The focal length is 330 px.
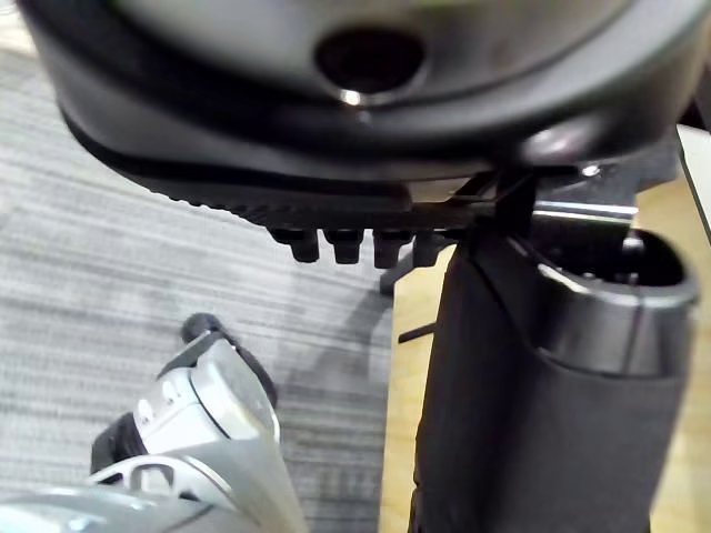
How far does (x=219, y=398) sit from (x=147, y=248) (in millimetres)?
476

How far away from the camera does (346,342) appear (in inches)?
26.36

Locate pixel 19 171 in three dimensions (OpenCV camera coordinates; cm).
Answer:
(-59.0, -19.1, 54.3)

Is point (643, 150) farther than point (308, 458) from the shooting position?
No

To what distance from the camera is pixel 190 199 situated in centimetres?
6.6

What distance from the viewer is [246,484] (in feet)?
0.576

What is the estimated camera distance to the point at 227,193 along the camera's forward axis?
0.062 metres

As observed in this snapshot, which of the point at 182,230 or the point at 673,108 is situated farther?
the point at 182,230

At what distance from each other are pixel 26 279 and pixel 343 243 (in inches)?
25.85

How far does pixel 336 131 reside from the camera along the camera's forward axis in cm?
4.8

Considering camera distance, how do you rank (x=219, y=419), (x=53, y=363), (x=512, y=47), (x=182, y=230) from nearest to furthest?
(x=512, y=47) < (x=219, y=419) < (x=53, y=363) < (x=182, y=230)

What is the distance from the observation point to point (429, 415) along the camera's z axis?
0.273 ft

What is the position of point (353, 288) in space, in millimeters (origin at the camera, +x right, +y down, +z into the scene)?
(-35, 7, 701)

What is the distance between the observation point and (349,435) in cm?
63.0

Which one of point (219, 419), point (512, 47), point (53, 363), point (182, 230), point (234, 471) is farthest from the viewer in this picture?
point (182, 230)

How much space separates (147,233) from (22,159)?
0.773 ft

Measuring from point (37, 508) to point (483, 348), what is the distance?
16.0 centimetres

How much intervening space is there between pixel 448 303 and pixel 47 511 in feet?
0.502

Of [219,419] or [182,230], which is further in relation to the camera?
[182,230]

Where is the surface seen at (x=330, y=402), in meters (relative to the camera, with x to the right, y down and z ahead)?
(-0.076, 0.225, 0.632)

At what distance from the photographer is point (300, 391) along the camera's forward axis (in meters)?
0.617

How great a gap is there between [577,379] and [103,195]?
0.746 m

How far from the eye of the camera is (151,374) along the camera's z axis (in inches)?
21.09
